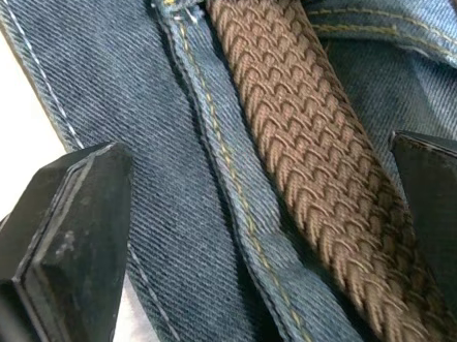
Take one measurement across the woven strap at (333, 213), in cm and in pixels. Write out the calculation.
Physical size ≈ 2.5 cm
Opposite edges: (301, 232), (390, 182)
Size in pixels = √((390 − 301)² + (232 − 182)²) = 102 px
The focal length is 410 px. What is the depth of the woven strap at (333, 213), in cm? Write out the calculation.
Depth = focal length × physical size / size in pixels = 410 × 2.5 / 102 = 10.0 cm
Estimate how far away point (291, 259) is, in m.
0.09
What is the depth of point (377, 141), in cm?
10.7
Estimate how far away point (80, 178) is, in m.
0.07
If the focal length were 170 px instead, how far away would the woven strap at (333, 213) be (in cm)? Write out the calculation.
Depth = focal length × physical size / size in pixels = 170 × 2.5 / 102 = 4.2 cm
